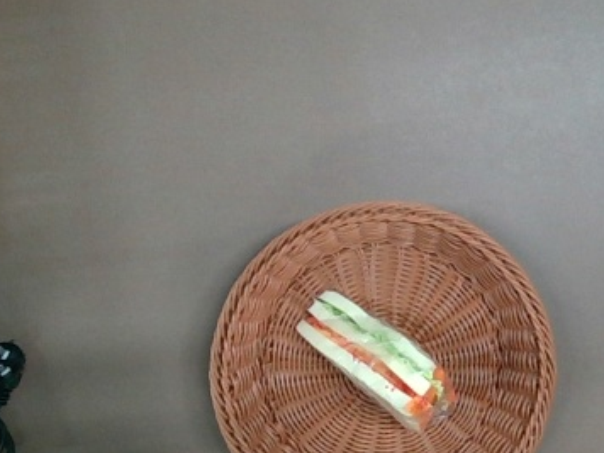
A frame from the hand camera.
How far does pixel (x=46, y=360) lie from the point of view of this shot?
615 millimetres
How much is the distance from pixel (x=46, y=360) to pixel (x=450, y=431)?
376 millimetres
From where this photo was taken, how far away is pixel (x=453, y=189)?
593 millimetres
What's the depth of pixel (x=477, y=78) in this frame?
588 millimetres
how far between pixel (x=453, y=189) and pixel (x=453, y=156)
29 millimetres
